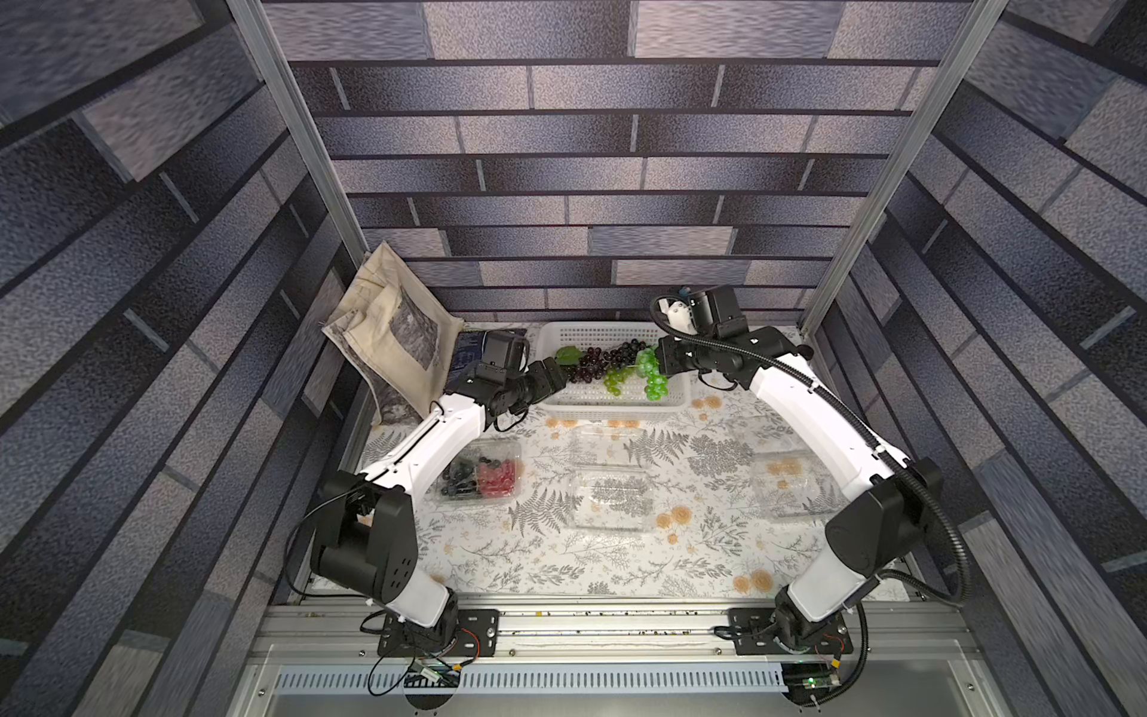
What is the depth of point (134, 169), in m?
0.528
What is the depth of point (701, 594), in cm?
79.8
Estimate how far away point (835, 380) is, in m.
1.163
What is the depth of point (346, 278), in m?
1.046
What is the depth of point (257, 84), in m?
0.751
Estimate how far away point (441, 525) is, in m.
0.881
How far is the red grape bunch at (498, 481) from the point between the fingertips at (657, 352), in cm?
40.6
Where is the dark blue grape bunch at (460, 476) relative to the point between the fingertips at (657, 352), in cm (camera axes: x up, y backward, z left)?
-25.1, -4.2, 39.3
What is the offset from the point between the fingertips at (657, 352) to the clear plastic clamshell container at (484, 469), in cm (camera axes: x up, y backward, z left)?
-24.0, -5.1, 34.6
